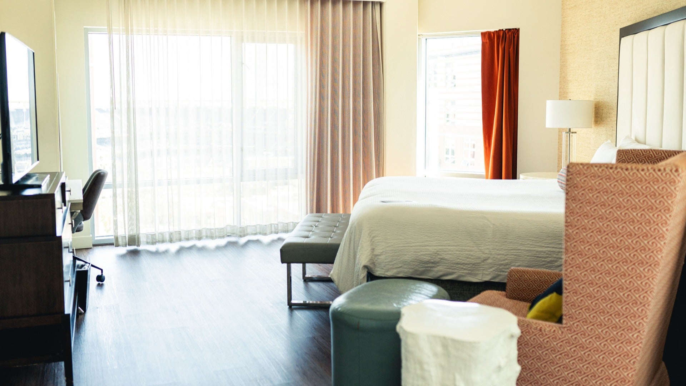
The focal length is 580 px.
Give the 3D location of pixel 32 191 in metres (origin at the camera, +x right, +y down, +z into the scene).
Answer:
(-1.42, -0.01, 2.64)

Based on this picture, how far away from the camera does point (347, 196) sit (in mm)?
5820

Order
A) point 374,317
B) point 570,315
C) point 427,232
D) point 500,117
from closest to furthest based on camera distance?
point 570,315 → point 374,317 → point 427,232 → point 500,117

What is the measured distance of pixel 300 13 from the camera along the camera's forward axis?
218 inches

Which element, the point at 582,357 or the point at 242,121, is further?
the point at 242,121

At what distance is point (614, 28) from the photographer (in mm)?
4727

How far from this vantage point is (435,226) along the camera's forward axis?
121 inches

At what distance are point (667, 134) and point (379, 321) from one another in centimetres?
275

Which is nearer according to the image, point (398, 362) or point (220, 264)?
point (398, 362)

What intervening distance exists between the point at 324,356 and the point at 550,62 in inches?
162

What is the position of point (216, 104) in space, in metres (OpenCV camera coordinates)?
(-1.18, -0.82, 5.39)

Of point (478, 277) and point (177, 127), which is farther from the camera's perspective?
point (177, 127)

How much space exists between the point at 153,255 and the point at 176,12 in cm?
218

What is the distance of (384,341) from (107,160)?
13.2 ft

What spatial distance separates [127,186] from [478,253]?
3.46 metres

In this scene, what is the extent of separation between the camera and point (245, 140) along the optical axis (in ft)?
18.1

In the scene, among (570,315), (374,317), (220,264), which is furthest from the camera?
(220,264)

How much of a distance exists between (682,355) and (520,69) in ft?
12.9

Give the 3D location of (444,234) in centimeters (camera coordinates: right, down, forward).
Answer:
(54, 22, 305)

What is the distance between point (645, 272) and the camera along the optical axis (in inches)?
67.3

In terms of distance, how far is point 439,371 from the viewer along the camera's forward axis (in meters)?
1.78

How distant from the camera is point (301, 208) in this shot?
5.73 metres

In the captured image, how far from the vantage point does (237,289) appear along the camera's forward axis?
13.3 feet
